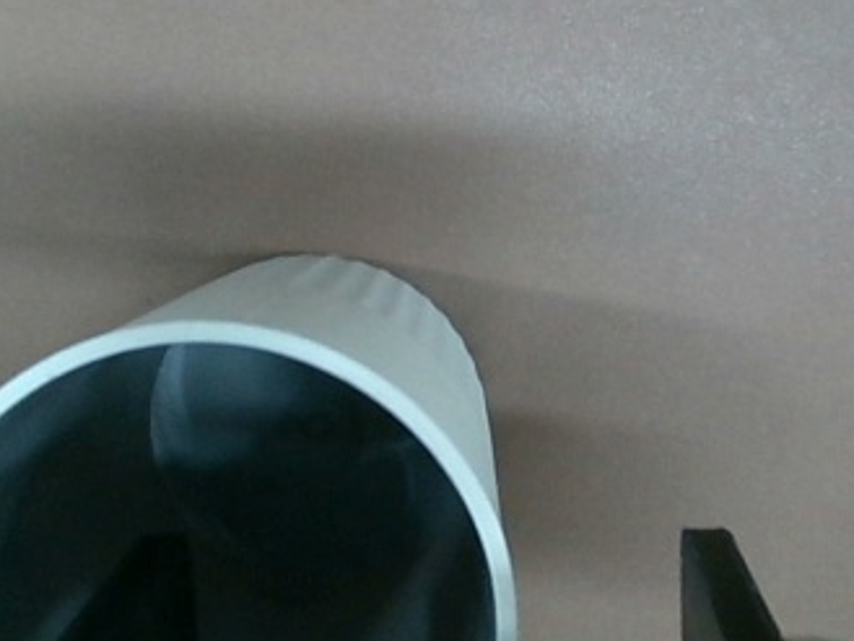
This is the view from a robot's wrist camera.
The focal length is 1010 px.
[INFO] gripper lateral delta to the cup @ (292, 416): left: 0.035 meters
[INFO] fingertips to the cup along approach axis: 0.061 meters
